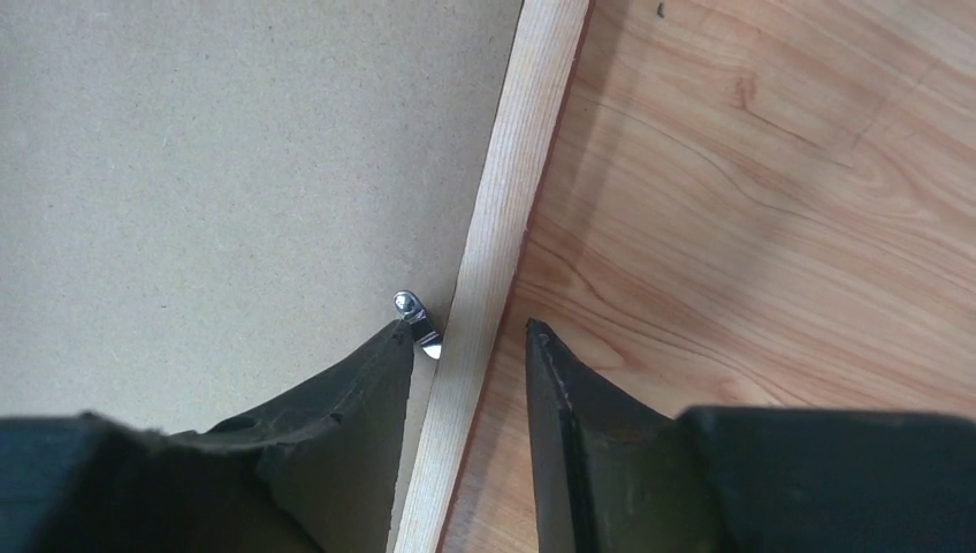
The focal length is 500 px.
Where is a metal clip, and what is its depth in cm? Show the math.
Position in the image: (408, 305)
Edge pixels: (400, 292), (439, 357)
Span in the image = √((439 - 400)² + (357 - 292)²) = 76 px
Real span ≈ 2.4 cm
Depth = focal length · real span / span in the image = 500 · 2.4 / 76 = 15.8 cm
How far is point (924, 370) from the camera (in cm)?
13.1
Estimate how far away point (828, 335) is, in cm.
13.4
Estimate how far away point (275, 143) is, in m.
0.152
